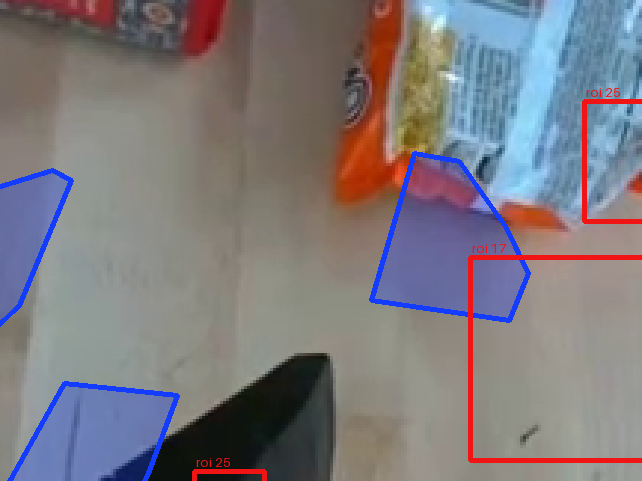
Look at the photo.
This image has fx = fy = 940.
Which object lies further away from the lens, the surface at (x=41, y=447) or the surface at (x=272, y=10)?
surface at (x=272, y=10)
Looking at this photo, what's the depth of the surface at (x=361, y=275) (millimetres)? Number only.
248
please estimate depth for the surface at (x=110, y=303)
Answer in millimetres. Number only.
233
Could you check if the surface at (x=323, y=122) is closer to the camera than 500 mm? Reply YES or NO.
YES
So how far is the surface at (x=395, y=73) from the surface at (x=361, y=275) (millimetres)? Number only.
53
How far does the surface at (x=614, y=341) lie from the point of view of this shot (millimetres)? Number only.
257
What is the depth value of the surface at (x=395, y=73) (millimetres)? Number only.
234
